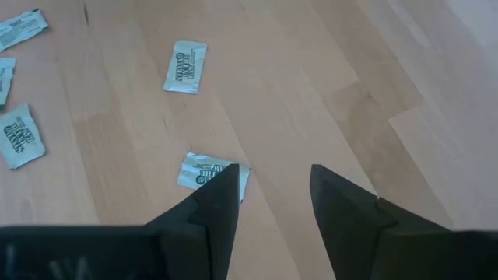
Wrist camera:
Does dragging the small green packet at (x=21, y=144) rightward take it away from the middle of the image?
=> no
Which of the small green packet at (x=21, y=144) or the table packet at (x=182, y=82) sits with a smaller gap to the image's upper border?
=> the table packet
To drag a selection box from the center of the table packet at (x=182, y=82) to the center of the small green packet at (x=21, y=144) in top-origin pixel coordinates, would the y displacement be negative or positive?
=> positive
